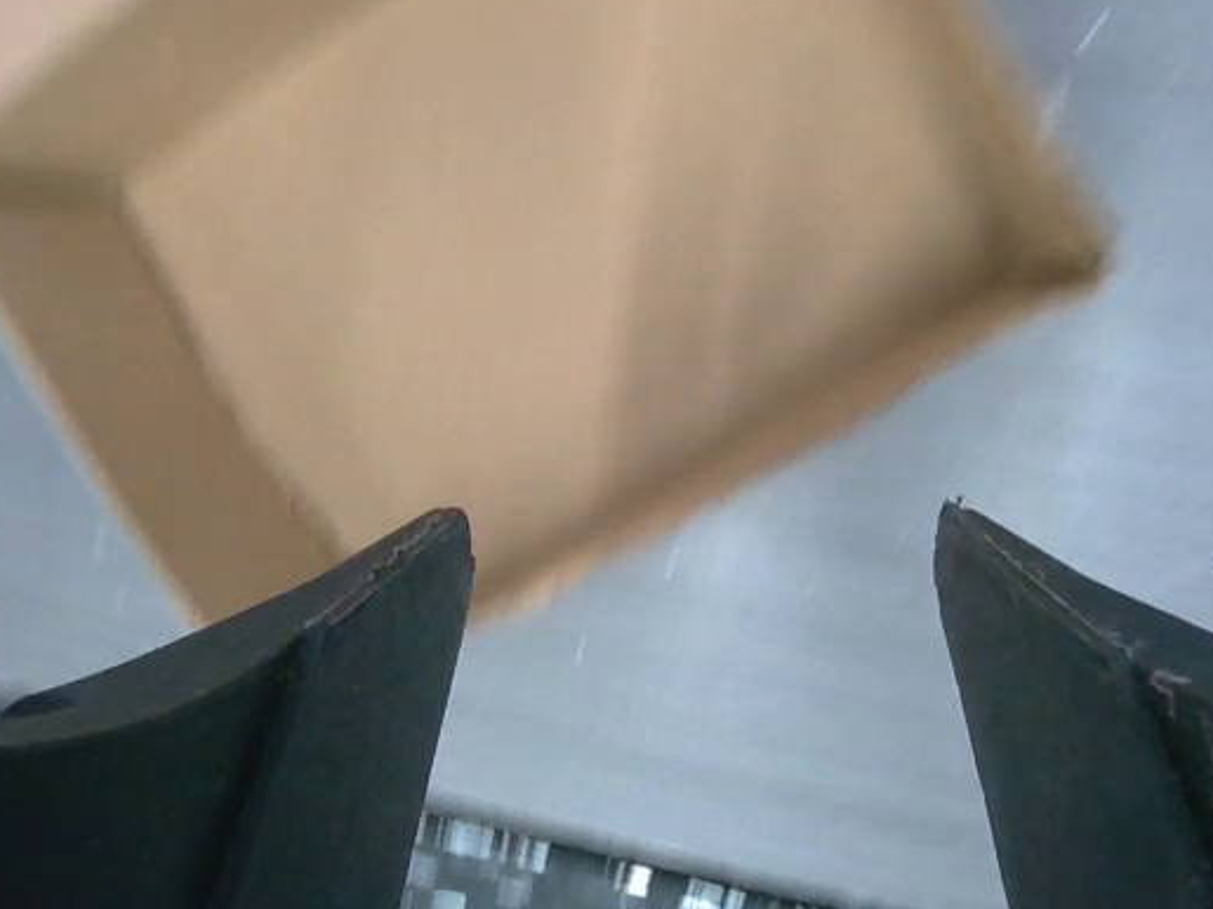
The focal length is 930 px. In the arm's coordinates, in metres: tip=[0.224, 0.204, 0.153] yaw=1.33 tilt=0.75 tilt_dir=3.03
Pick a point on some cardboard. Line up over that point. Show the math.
Cardboard: at (535, 180)
Going straight down, the gripper lands at: (758, 411)
Offset right in the image ~ -0.069 m
Offset up in the image ~ 0.072 m
Image right, in the arm's axes = (cos(yaw), sin(yaw)) = (cos(1.33), sin(1.33)) = (0.238, 0.971)
Image up, in the arm's axes = (-sin(yaw), cos(yaw)) = (-0.971, 0.238)
Move = offset right * image right + offset up * image up = -0.069 * (0.238, 0.971) + 0.072 * (-0.971, 0.238) = (-0.086, -0.050) m
New position = tip + move = (0.224, 0.204) + (-0.086, -0.050) = (0.138, 0.154) m
Distance to move = sqrt((-0.086)**2 + (-0.050)**2) = 0.099 m
Already lined up (within 0.02 m)? 0.099 >= 0.02, so no
